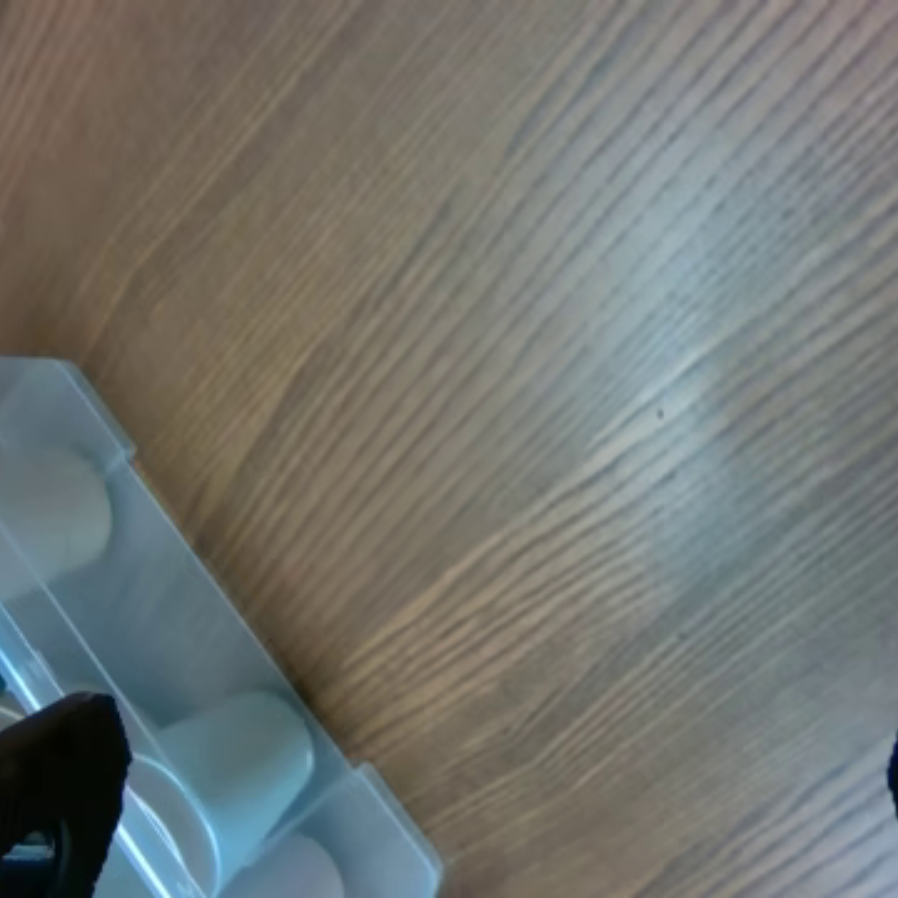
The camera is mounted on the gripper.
<question>If the hand keeps moving straight where it points, how far until the fingertips are level with the container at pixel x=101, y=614?</question>
<answer>approx. 22.2 cm</answer>
<question>Left or right of the gripper: the container?</question>
<answer>left</answer>
